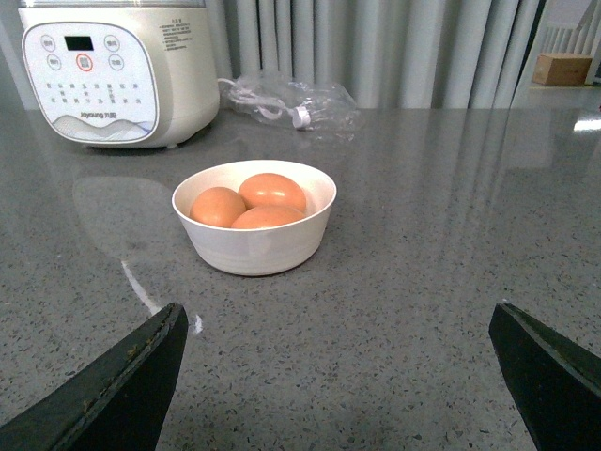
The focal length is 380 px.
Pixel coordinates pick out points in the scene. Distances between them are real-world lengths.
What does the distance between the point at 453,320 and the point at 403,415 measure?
74 mm

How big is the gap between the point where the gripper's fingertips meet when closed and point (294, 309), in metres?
0.14

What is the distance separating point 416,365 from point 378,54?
605mm

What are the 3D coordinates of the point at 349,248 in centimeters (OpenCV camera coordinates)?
(3.7, 1.4, 29.0)

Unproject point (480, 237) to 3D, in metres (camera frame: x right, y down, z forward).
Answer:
(0.146, 0.006, 0.304)

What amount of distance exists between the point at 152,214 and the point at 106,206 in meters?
0.05

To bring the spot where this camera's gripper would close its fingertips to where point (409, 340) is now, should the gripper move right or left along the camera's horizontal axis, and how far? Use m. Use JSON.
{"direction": "right", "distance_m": 0.053}

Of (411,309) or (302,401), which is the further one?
(411,309)

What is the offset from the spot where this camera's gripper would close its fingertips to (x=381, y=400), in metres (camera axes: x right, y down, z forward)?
(0.031, 0.060, 0.079)

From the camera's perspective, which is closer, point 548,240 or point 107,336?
point 107,336

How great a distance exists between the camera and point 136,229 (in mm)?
317

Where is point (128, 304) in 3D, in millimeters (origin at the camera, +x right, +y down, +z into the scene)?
(-110, 48, 237)

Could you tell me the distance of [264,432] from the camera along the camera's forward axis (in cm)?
16.6

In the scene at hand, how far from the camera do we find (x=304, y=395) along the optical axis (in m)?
0.18

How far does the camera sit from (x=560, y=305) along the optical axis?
9.22 inches

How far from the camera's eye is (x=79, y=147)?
50.2cm

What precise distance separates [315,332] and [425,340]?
0.06 meters

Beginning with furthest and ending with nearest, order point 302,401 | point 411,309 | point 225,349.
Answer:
point 411,309 → point 225,349 → point 302,401

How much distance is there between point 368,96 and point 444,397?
619mm

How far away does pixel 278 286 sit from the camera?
25.2cm

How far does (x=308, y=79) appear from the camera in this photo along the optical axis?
2.218ft

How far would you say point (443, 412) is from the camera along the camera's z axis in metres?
0.17

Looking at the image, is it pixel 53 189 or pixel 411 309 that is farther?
pixel 53 189

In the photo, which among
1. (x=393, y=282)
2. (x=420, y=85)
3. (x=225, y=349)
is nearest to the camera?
(x=225, y=349)

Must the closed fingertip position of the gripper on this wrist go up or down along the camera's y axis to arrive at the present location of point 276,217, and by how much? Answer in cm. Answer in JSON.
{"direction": "up", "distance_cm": 3.1}

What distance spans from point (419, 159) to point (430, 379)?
0.33 meters

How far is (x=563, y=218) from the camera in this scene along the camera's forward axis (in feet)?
1.08
